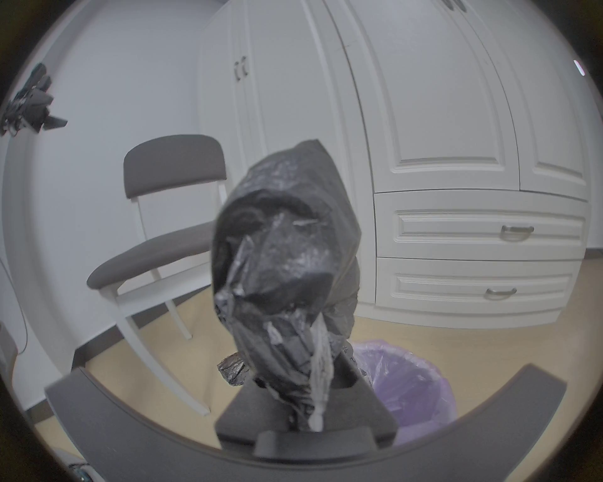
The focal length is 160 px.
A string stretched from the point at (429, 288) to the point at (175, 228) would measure 47.1 inches.
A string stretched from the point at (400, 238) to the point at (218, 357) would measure 28.2 inches.
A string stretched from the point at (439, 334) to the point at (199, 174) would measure 39.4 inches.
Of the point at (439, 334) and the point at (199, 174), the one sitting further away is the point at (199, 174).
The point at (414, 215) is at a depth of 14.4 inches.
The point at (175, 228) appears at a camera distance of 31.2 inches.
